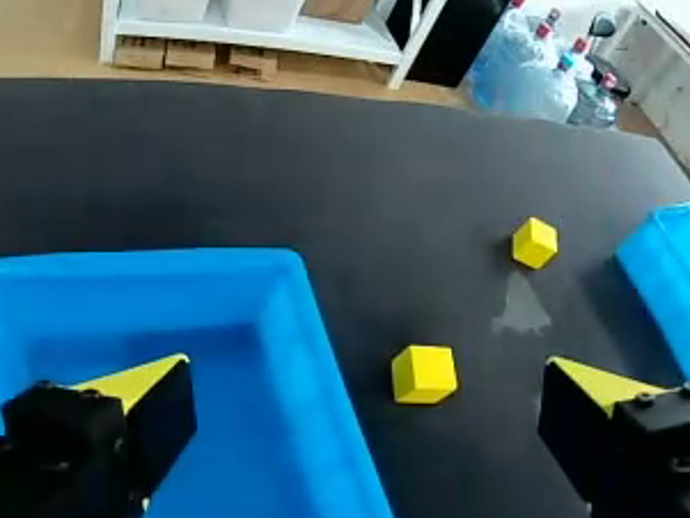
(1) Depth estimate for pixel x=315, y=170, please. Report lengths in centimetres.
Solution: 39.6 centimetres.
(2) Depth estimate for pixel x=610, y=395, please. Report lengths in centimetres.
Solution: 8.4 centimetres.
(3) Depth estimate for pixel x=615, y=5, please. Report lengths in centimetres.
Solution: 242.6 centimetres.
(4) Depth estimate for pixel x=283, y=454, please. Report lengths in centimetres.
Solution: 26.2 centimetres.
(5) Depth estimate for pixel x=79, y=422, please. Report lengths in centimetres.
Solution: 6.9 centimetres.
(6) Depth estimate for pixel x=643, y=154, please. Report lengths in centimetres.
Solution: 71.0 centimetres.
